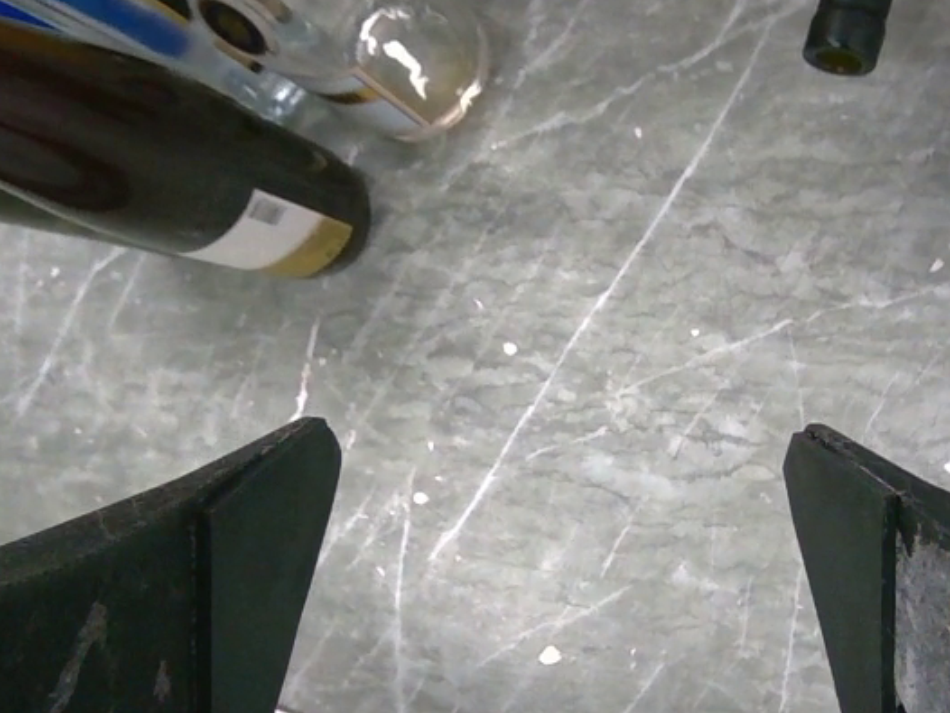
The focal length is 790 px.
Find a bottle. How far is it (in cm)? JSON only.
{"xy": [62, 118], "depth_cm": 26.7}
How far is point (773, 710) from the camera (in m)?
0.37
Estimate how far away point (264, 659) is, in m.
0.12
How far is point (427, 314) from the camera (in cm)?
42.8
